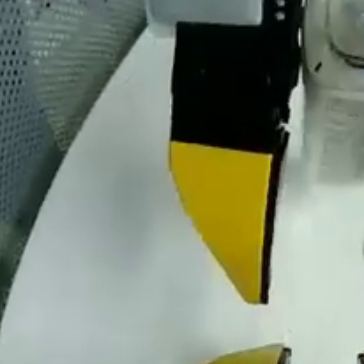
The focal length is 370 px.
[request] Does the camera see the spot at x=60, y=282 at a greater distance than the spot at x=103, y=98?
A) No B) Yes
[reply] A
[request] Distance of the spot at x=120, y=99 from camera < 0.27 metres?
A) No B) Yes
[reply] B
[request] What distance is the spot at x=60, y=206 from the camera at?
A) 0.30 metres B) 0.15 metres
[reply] B
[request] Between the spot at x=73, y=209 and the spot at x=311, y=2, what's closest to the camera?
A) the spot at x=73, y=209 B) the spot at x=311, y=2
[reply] B
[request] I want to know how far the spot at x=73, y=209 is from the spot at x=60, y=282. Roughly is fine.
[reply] 0.03 metres
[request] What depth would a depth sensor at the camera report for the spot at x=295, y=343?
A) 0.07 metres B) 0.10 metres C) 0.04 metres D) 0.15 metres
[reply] D
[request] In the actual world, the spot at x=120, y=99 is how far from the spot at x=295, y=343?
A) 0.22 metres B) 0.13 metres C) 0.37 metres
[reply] B
